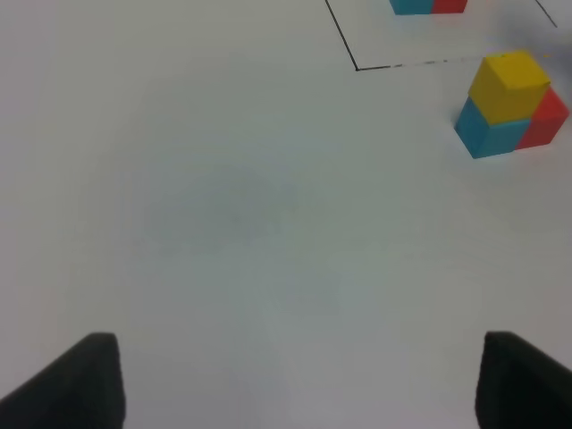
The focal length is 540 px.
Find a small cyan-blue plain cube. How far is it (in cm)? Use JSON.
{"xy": [485, 140], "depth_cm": 45.4}
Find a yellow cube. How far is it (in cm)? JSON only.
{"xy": [509, 87], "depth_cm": 40.9}
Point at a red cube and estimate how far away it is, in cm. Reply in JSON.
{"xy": [550, 113], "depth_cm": 45.1}
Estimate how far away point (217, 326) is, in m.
0.353
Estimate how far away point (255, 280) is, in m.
0.375
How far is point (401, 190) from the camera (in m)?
0.435
